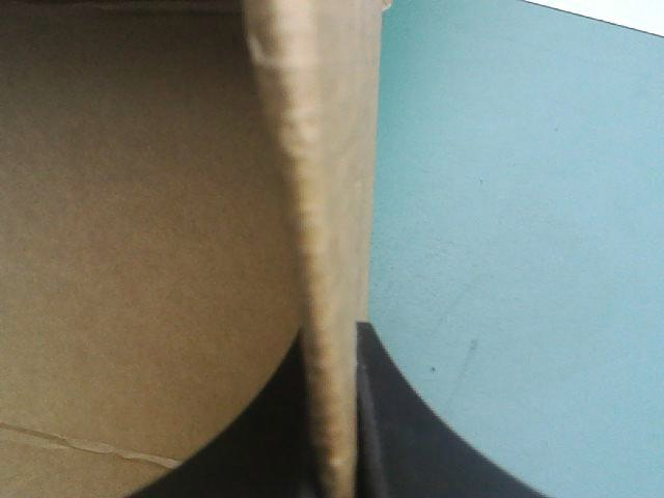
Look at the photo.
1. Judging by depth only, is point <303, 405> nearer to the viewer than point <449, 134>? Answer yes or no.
Yes.
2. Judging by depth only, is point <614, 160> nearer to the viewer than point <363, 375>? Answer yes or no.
No.
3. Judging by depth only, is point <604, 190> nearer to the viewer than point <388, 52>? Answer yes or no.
Yes.
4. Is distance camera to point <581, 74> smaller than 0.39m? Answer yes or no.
No.
